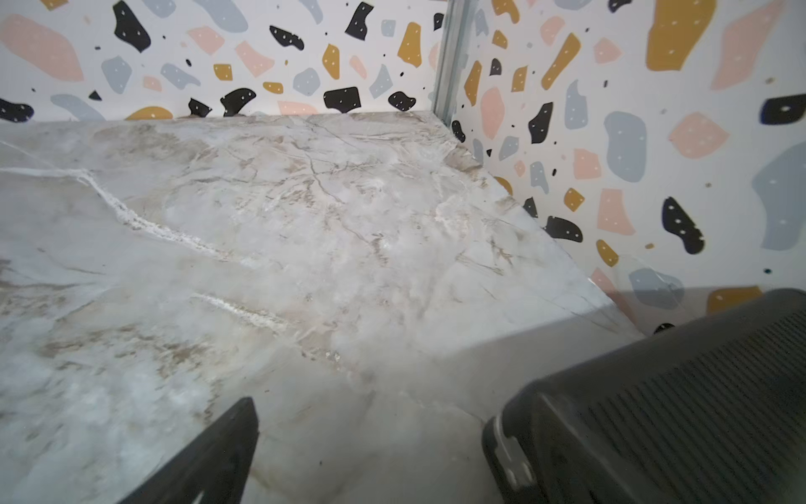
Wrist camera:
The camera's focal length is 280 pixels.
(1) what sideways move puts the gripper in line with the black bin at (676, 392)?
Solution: Right: 10.5 cm
